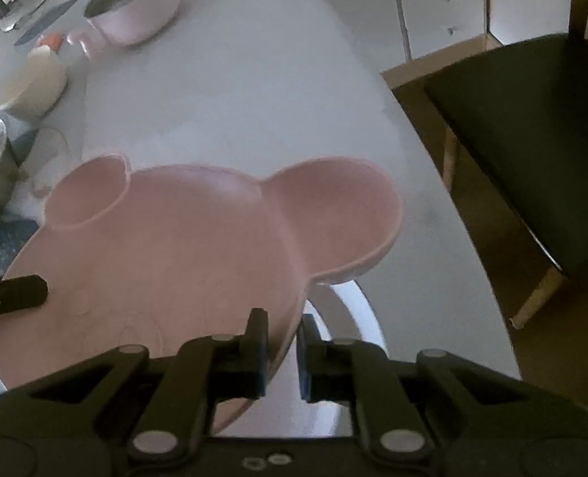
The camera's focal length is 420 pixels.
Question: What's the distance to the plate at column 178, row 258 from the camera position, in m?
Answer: The camera is separated from the plate at column 178, row 258 by 0.190 m.

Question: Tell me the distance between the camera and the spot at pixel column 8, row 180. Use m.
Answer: In camera coordinates, the spot at pixel column 8, row 180 has a depth of 0.421 m.

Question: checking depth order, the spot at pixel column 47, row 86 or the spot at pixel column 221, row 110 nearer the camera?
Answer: Depth-wise, of the spot at pixel column 47, row 86 and the spot at pixel column 221, row 110, the nearer is the spot at pixel column 221, row 110.

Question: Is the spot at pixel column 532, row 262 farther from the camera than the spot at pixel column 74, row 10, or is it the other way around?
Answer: Of the spot at pixel column 532, row 262 and the spot at pixel column 74, row 10, the more distant from the viewpoint is the spot at pixel column 532, row 262.

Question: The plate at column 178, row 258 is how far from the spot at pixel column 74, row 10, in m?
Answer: The 3D distance between the spot at pixel column 74, row 10 and the plate at column 178, row 258 comes to 0.744 m.

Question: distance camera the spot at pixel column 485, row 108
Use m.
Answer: From the viewpoint of this photo, the spot at pixel column 485, row 108 is 0.634 m away.

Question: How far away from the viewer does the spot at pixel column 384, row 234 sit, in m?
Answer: Seen from the camera, the spot at pixel column 384, row 234 lies at a depth of 0.149 m.

